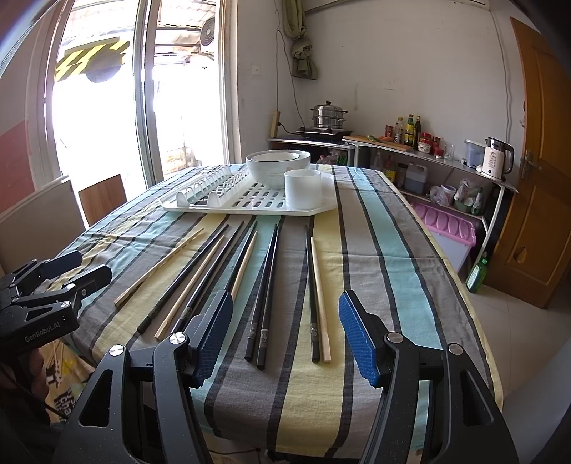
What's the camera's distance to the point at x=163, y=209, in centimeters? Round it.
45 centimeters
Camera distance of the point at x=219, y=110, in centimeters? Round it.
141 centimeters
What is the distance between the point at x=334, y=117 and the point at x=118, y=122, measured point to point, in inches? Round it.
59 inches
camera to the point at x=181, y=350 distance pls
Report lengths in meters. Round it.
0.07 meters
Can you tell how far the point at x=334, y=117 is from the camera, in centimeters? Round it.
144 centimeters
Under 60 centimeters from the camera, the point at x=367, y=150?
no
